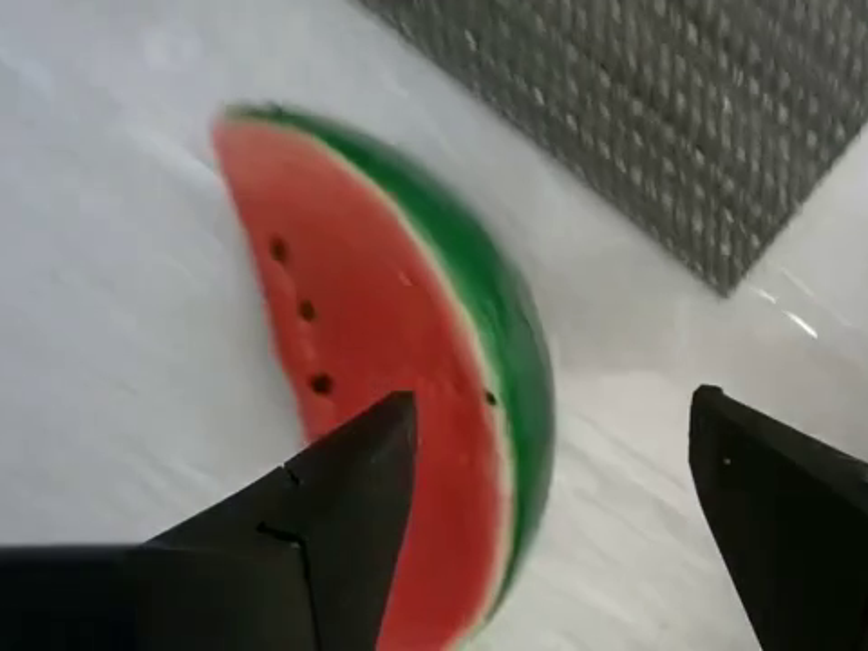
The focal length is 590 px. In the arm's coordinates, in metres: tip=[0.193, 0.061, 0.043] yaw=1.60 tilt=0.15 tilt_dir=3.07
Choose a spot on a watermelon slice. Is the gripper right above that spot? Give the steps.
Watermelon slice: pixel (389, 320)
Spot straight below the gripper: (546, 350)
Gap right in the image ~ -0.036 m
Gap up in the image ~ 0.015 m
Image right, in the arm's axes = (cos(yaw), sin(yaw)) = (cos(1.60), sin(1.60)) = (-0.029, 1.000)
Image up, in the arm's axes = (-sin(yaw), cos(yaw)) = (-1.000, -0.029)
Move = gap right * image right + gap up * image up = -0.036 * (-0.029, 1.000) + 0.015 * (-1.000, -0.029) = (-0.014, -0.036) m
New position = tip + move = (0.193, 0.061) + (-0.014, -0.036) = (0.179, 0.025) m
Length of the move = sqrt((-0.014)**2 + (-0.036)**2) = 0.039 m
Lined up (within 0.02 m)? 0.039 >= 0.02, so no
